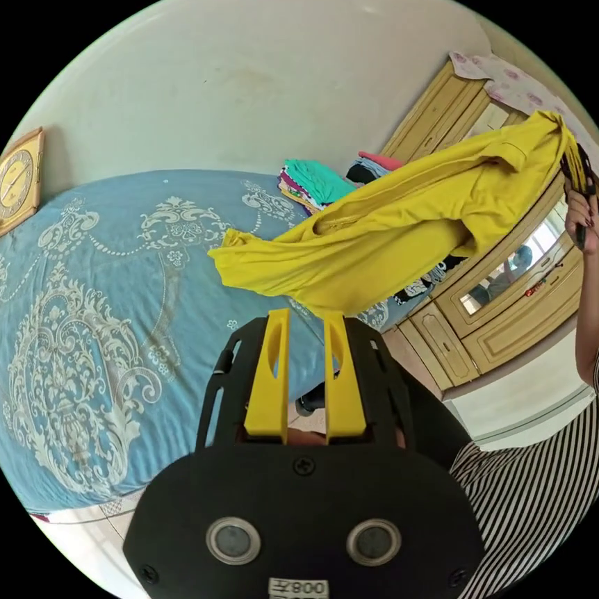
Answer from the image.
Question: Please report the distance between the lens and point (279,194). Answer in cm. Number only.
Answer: 83.1

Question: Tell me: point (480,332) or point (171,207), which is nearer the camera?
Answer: point (171,207)

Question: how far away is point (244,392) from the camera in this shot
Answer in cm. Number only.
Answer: 6.9

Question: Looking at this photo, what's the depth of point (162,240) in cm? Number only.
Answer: 42.0

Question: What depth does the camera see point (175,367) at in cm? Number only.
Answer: 27.7

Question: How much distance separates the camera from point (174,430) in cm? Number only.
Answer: 22.0

